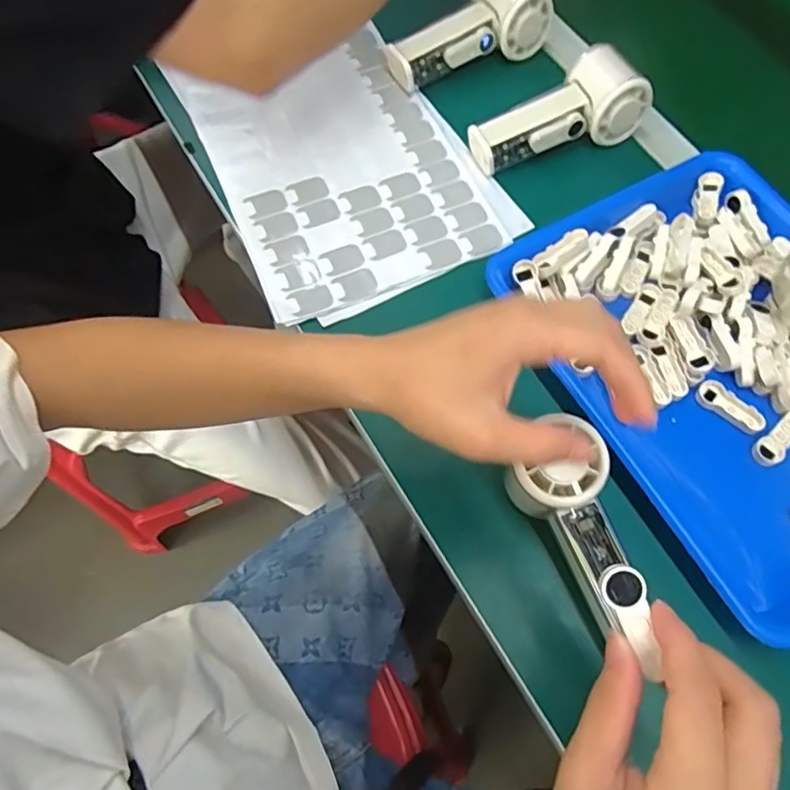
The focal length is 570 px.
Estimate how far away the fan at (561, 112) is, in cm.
49.2
